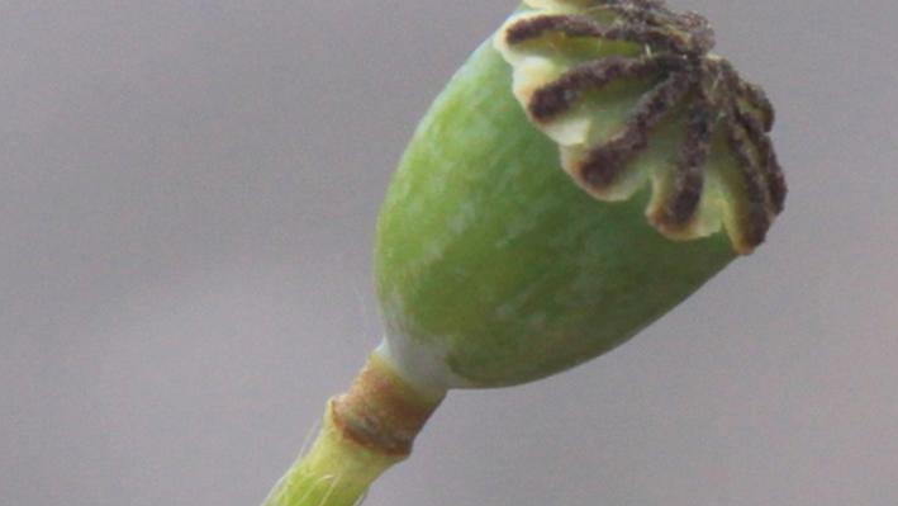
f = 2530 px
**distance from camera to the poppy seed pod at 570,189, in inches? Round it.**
3

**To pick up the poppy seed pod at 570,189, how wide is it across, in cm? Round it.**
1

